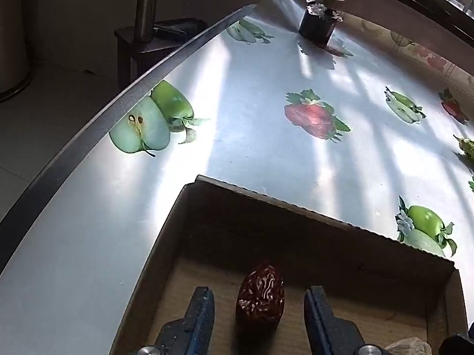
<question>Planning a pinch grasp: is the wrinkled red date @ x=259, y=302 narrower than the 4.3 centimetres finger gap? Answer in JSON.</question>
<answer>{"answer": true}</answer>
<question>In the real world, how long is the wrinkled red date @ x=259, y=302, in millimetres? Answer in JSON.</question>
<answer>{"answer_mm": 38}</answer>
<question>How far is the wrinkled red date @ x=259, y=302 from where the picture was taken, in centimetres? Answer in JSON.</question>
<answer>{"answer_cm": 15}</answer>
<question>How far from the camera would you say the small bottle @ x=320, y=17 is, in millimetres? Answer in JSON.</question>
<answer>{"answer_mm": 415}</answer>
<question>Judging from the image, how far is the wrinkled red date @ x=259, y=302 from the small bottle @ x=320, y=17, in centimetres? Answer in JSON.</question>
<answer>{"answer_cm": 46}</answer>
